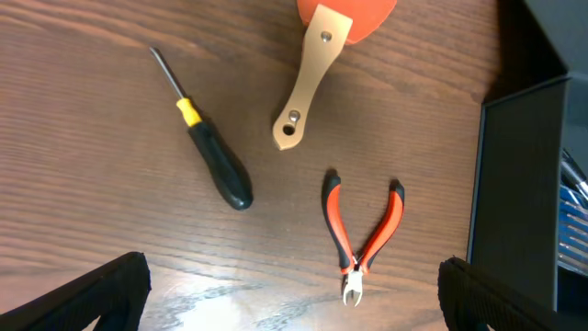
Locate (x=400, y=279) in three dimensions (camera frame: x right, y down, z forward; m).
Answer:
(0.092, 0.100, 0.262)

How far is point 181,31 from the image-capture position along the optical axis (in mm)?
252

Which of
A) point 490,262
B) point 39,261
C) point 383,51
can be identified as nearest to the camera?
point 39,261

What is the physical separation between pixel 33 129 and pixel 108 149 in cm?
5.7

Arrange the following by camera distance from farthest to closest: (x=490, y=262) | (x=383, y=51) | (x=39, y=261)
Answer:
1. (x=383, y=51)
2. (x=490, y=262)
3. (x=39, y=261)

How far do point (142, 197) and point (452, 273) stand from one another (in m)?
0.222

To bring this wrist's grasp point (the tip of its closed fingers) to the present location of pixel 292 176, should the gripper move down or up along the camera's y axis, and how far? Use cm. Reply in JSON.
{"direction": "up", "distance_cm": 2.5}

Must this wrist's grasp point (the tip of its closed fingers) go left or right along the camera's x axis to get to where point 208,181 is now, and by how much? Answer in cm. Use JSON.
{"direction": "left", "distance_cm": 7.1}

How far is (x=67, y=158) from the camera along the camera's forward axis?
22.9cm

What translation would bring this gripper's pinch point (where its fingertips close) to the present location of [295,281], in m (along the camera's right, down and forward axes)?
(0.000, 0.062, 0.152)

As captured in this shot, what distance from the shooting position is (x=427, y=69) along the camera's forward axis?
0.285 metres

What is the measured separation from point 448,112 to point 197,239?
0.836 ft

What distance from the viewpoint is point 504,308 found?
0.219 feet

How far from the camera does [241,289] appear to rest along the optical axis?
240mm

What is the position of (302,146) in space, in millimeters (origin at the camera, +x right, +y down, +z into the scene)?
(6, -17, 259)

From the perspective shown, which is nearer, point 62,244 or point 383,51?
point 62,244

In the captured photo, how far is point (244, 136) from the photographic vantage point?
0.251m

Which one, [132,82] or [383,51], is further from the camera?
[383,51]

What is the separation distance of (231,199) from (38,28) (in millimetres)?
207

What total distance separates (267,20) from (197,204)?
0.171 m

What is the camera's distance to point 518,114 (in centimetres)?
24.6

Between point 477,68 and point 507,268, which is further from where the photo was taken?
point 477,68

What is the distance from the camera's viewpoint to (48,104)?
0.231m

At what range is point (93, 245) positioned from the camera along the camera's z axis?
0.226 meters

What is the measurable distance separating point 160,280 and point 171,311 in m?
0.025

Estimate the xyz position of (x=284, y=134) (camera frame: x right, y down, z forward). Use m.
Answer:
(-0.010, -0.025, 0.240)

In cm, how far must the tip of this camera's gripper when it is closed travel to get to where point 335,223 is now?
15.4
